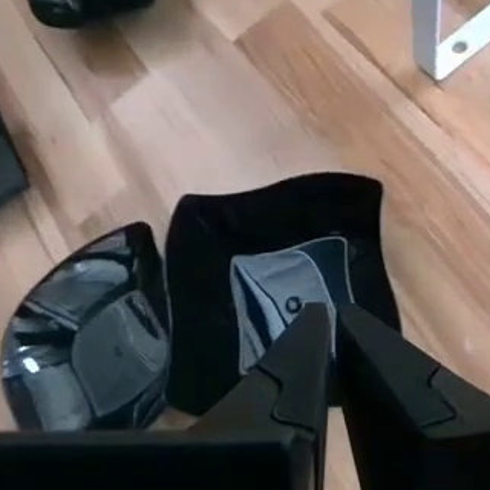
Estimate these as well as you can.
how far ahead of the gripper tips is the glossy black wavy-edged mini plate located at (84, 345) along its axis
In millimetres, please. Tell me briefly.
91 millimetres in the pointing direction.
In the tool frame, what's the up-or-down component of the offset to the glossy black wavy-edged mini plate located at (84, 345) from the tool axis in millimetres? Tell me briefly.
66 millimetres down relative to the gripper axis.
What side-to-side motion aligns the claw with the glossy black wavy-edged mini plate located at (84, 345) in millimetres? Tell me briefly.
Best guess: 101 millimetres to the left.
